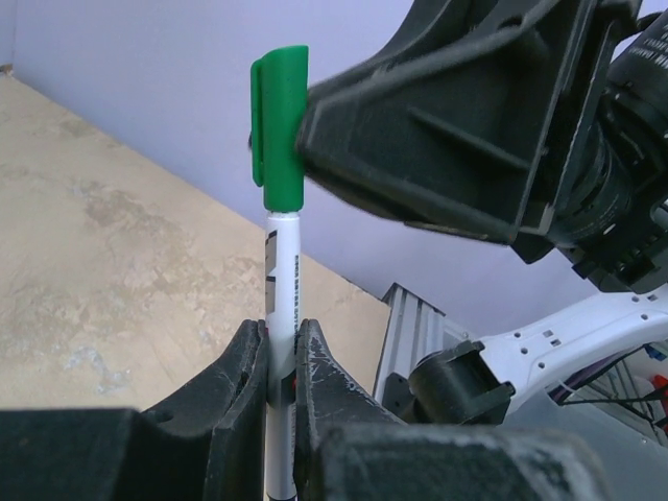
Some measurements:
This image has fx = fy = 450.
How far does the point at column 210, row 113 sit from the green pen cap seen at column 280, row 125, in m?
0.608m
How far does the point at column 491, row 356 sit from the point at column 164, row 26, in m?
0.606m
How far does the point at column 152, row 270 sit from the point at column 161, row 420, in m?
0.491m
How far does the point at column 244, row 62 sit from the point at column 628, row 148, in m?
0.531m
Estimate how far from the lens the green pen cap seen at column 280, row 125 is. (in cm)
11.4cm
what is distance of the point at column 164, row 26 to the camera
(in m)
0.628m
